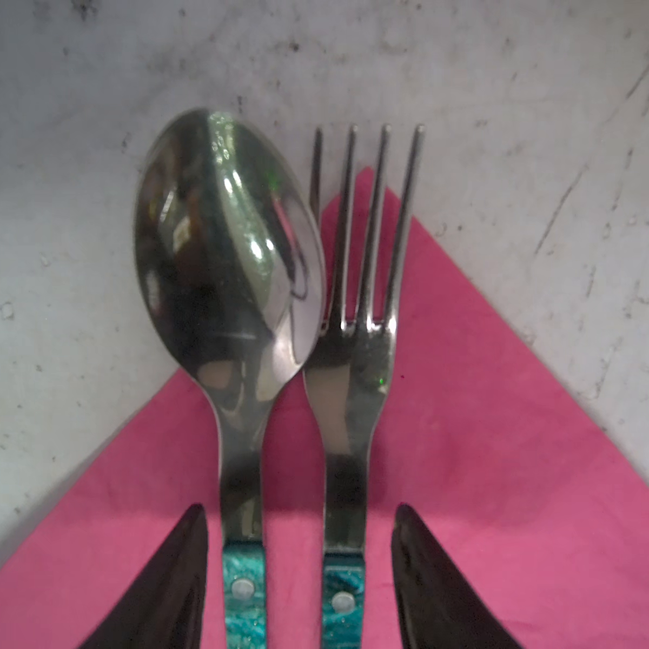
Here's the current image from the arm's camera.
**Question:** Suppose the spoon located at (229, 253) and the fork located at (354, 365) swapped spots. In the image, which side of the spoon located at (229, 253) would the fork located at (354, 365) then be on: right or left?
**Answer:** left

**Question:** Working left-to-right across the frame, which of the spoon located at (229, 253) and the fork located at (354, 365) gets handled last, the spoon located at (229, 253) or the fork located at (354, 365)?
**Answer:** the fork

